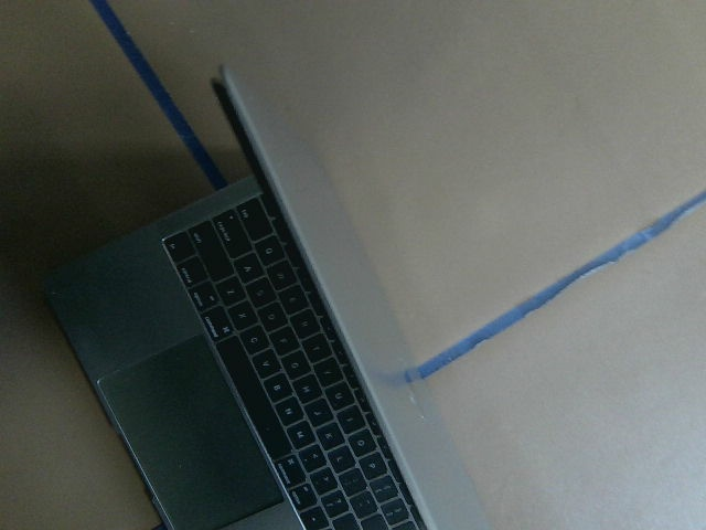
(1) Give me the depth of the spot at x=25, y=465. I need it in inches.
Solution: Approx. 15.2 inches.
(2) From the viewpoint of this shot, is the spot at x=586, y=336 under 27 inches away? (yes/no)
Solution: Yes.
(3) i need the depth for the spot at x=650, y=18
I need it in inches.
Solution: Approx. 13.6 inches.
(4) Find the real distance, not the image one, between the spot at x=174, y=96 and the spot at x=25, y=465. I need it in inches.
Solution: Approx. 11.7 inches.
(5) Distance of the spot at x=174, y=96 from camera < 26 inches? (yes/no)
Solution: Yes.
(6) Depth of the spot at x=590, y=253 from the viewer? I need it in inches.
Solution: Approx. 14.3 inches.
